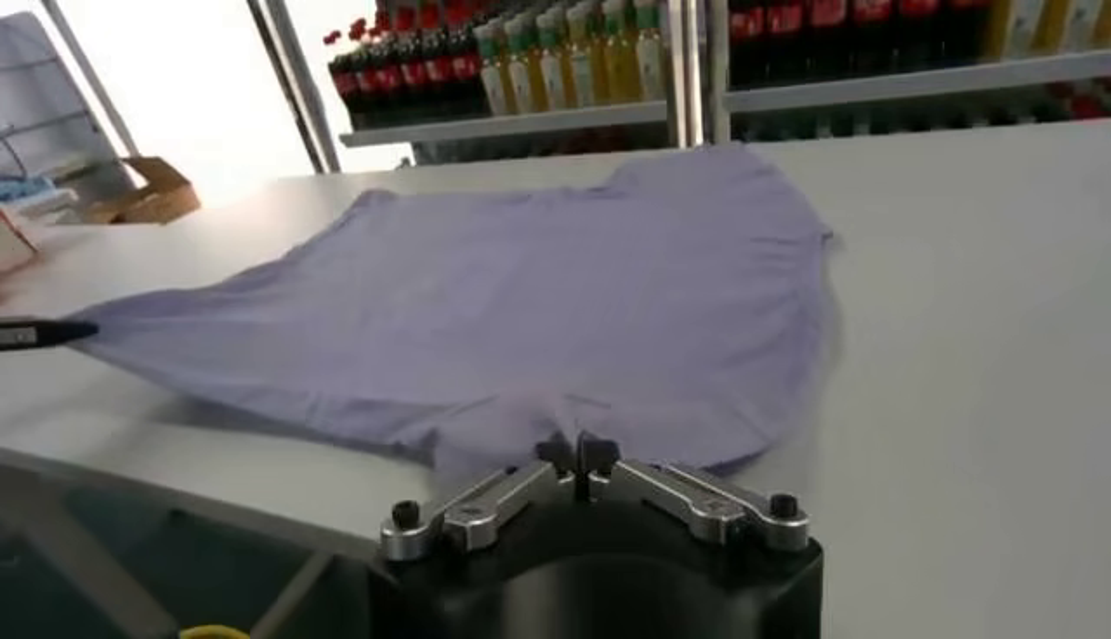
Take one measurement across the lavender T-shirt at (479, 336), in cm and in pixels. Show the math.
True size ≈ 51.6 cm
Edges: (148, 380), (828, 291)
Size in pixels = √((828 - 148)² + (380 - 291)²) = 686 px
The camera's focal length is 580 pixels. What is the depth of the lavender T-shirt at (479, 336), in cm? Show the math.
Distance from the camera = focal length · true size / size in pixels = 580 · 51.6 / 686 = 43.6 cm
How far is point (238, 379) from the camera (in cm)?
42.7
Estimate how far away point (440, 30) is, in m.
1.304
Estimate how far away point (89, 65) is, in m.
2.574
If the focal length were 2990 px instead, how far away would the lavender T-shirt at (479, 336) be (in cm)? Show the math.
Distance from the camera = focal length · true size / size in pixels = 2990 · 51.6 / 686 = 224.9 cm
